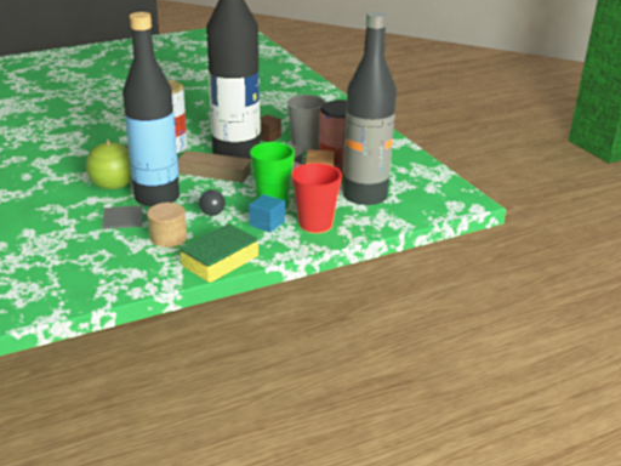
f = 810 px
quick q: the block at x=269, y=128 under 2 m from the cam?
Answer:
Yes.
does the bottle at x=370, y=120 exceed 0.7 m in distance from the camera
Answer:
Yes.
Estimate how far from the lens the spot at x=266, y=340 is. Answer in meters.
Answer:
2.00 m.
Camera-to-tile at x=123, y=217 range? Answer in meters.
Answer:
1.27 m.
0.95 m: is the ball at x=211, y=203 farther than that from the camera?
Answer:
Yes.
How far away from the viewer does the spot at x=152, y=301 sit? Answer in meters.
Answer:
1.09 m.
